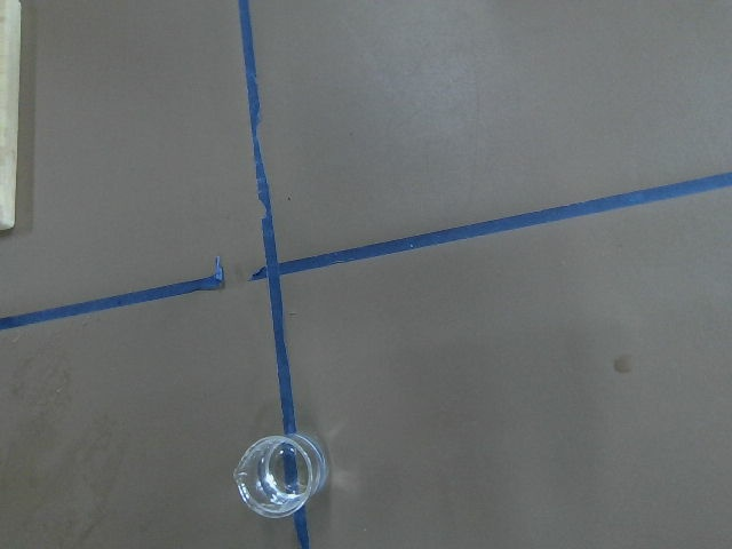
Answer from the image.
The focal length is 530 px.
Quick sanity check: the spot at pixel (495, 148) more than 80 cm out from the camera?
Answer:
no
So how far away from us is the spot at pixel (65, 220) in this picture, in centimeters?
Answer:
47.0 cm
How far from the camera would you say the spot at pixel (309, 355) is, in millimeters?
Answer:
408 mm
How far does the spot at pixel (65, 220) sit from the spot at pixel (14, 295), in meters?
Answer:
0.080 m
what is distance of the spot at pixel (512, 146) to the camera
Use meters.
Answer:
0.412 m
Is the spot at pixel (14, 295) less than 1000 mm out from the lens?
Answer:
yes
